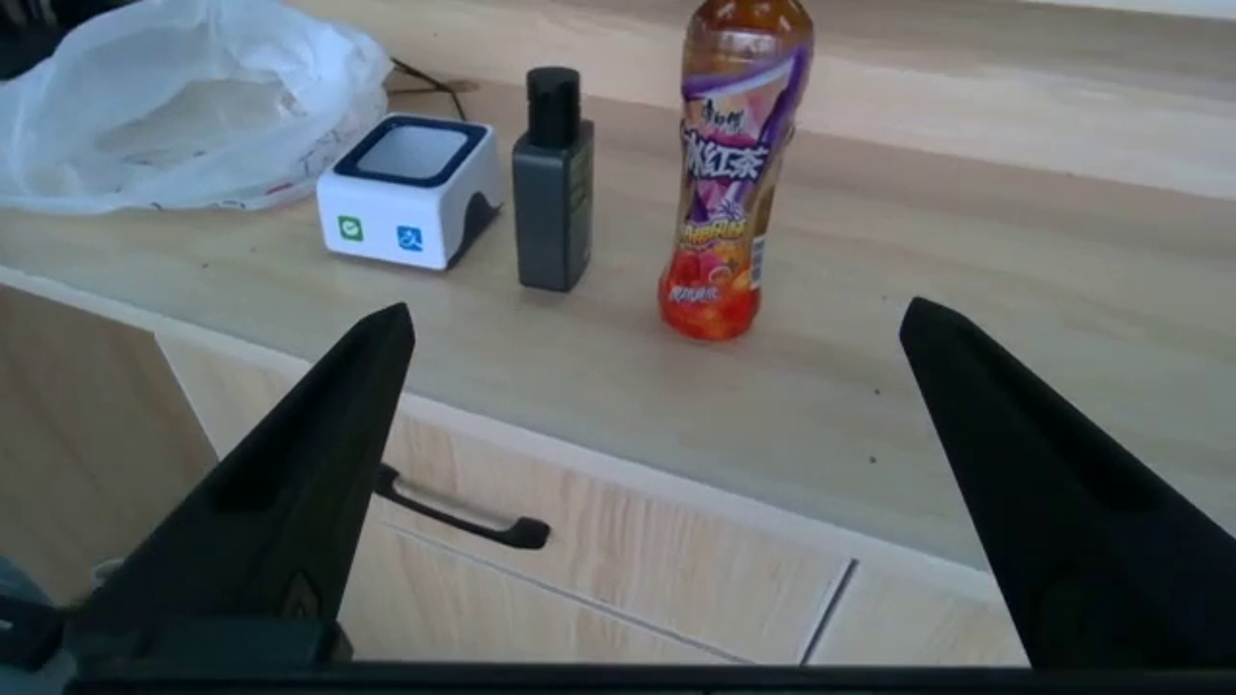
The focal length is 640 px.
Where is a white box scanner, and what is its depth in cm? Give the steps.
Location: (410, 192)
Endpoints: (322, 177), (500, 202)
Apparent size = √((500 - 322)² + (202 - 177)²) = 180 px
Actual size ≈ 12.5 cm
Depth = focal length × actual size / apparent size = 640 × 12.5 / 180 = 44.4 cm
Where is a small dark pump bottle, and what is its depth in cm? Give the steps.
Location: (551, 157)
Endpoints: (553, 68), (553, 290)
Apparent size = 290 - 68 = 222 px
Actual size ≈ 13.5 cm
Depth = focal length × actual size / apparent size = 640 × 13.5 / 222 = 38.9 cm
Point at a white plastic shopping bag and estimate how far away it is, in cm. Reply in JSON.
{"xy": [199, 99], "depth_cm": 65.9}
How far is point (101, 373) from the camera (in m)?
1.142
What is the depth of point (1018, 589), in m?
0.089
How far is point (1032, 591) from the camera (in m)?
0.086
